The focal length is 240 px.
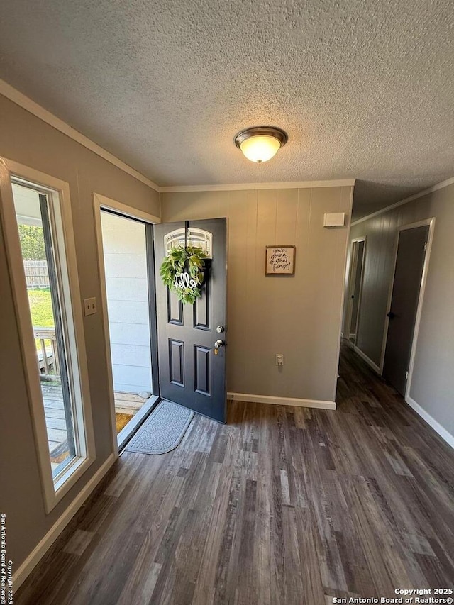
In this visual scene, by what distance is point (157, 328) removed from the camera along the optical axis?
105 inches

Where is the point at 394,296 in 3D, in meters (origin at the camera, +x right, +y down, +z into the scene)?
(2.22, -0.08, 3.22)

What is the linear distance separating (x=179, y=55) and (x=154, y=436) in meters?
2.59

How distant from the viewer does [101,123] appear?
138 cm

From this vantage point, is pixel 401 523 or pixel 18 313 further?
pixel 401 523

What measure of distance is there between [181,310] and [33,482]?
1.58m

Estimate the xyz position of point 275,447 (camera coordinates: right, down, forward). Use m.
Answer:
(0.42, 1.26, 2.12)

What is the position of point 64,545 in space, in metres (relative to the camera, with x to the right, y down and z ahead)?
(-0.91, 1.36, 1.36)

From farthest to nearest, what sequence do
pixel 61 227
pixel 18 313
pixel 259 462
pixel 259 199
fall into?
pixel 259 199, pixel 259 462, pixel 61 227, pixel 18 313

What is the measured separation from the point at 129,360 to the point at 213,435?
1.44 m

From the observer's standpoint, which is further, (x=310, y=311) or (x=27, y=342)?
(x=310, y=311)

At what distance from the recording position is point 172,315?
256 centimetres

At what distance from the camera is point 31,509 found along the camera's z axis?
4.10 feet

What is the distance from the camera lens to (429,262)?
257 cm

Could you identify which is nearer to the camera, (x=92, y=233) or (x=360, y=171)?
(x=92, y=233)

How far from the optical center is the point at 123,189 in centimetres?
195

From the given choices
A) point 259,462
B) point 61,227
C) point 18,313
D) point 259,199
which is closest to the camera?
point 18,313

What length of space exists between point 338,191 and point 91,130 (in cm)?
209

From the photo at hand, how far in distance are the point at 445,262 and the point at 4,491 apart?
11.7 ft

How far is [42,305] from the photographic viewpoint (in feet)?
4.68

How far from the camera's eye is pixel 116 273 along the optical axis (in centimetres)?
288

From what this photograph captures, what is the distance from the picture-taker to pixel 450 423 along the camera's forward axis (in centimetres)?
218

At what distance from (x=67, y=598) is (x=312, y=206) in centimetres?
312
